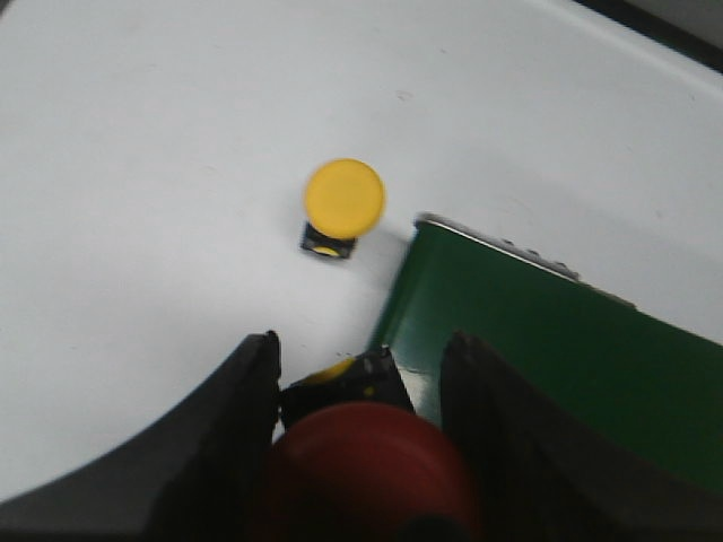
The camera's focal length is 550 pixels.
(1) From where this photo was taken, how far away is point [376, 163]?
Options: 676 mm | 83 mm | 167 mm | 336 mm
Solution: 336 mm
(2) How far from the camera would you say point [35, 256] is?
Options: 569 mm | 300 mm | 1079 mm | 158 mm
Solution: 300 mm
(3) Going by depth from the camera, is point [295, 445] the nearer one relative to point [55, 302]?
Options: No | Yes
Solution: Yes
(4) Determine whether point [26, 400] or point [686, 54] is closer to the camera.
Options: point [26, 400] | point [686, 54]
Solution: point [26, 400]
(5) Let me check the distance from point [295, 445] to point [35, 256].
Options: 257 mm | 433 mm | 1234 mm | 731 mm
Solution: 257 mm
(6) Please tell me the depth of point [170, 255] as seen from the camera.
Options: 309 mm | 617 mm
Solution: 309 mm
